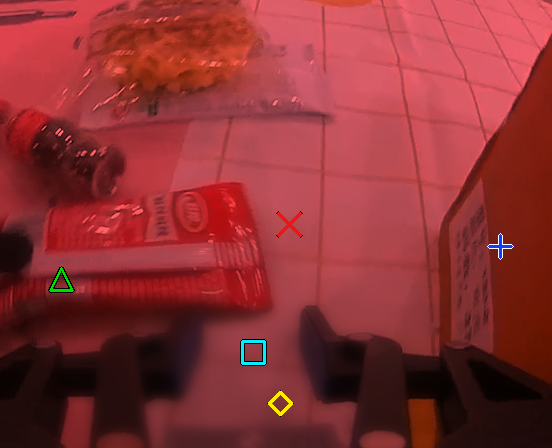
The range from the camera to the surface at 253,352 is 0.165 m.
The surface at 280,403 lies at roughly 0.155 m from the camera.
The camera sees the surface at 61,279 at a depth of 0.154 m.
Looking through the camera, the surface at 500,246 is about 0.133 m away.
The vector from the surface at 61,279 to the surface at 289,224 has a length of 0.099 m.
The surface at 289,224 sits 0.198 m from the camera.
